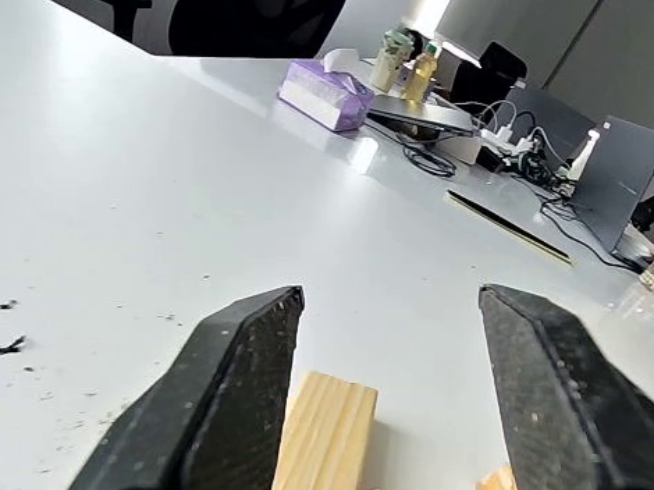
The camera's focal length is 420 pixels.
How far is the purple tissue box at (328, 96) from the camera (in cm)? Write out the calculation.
Physical size ≈ 12.4 cm
Opposite edges: (285, 77), (365, 113)
Size in the image = √((365 − 285)² + (113 − 77)²) = 88 px
Distance = focal length × physical size ÷ size in the image = 420 × 12.4 ÷ 88 = 59.2 cm
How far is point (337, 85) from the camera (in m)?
0.576
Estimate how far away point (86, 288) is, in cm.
18.9
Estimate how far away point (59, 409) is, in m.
0.145
